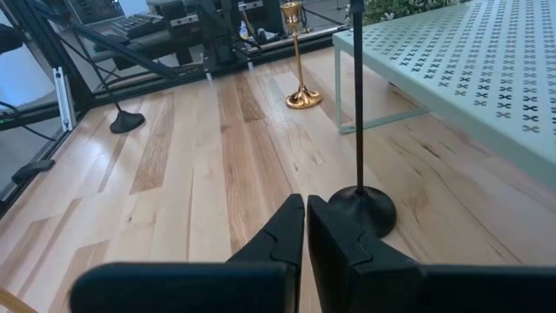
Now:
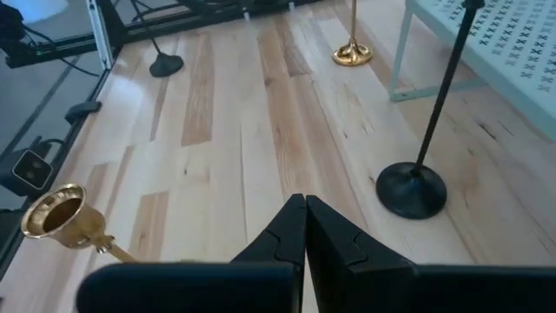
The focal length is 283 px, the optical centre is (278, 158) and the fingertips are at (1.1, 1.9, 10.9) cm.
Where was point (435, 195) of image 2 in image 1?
[384, 214]
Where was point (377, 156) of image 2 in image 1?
[327, 184]
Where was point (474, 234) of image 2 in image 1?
[428, 249]
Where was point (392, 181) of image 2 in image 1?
[341, 204]
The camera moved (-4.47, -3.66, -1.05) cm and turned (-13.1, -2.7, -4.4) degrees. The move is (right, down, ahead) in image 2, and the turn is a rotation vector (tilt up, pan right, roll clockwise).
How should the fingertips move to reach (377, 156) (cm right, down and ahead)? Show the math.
Same point in image 1: (327, 184)
Lens distortion: small
Without the rotation = (327, 184) rotated by (13.1, 2.7, 4.4) degrees = (341, 123)
Disparity in x = 341 − 377 = -36 px
Pixels from centre = 341 − 278 = 63 px
Depth = (focal length × move right − pixels from centre × move ahead) ÷ disparity = (283 × (-4.47) − 63 × (-1.05)) ÷ (-36) = (-1265.01 − (-66.15)) ÷ (-36) = -1198.86 ÷ (-36) = 33.3 cm
Right of the camera = (x − centre x) × depth ÷ focal length = (377 − 278) × 33.3 ÷ 283 = 11.6 cm
Down from the camera = (y − centre y) × depth ÷ focal length = (156 − 158) × 33.3 ÷ 283 = -0.2 cm
Offset = (right, down, depth) − fingertips = (11.6, -0.2, 33.3) − (1.1, 1.9, 10.9) = (10.5, -2.1, 22.4) cm
Between the fingers? no
